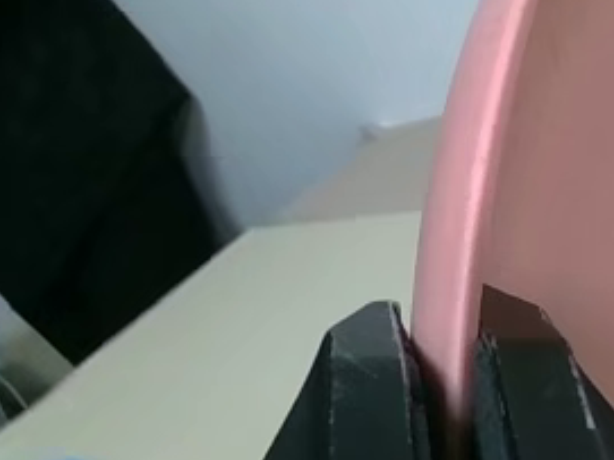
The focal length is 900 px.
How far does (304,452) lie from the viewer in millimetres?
70

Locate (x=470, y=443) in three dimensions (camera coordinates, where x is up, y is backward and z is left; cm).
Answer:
(-1.8, -7.5, -1.4)

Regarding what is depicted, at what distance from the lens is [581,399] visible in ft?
0.23

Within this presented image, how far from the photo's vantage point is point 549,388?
72mm

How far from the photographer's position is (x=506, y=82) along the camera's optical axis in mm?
81

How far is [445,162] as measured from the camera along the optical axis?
3.31 inches

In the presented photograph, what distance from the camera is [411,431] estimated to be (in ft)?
0.23

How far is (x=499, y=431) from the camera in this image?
6.9cm

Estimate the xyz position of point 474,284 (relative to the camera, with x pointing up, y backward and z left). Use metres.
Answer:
(-0.005, -0.078, -0.015)

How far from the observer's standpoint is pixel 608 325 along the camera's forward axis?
0.375 ft

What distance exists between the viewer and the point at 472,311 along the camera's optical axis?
0.08 meters
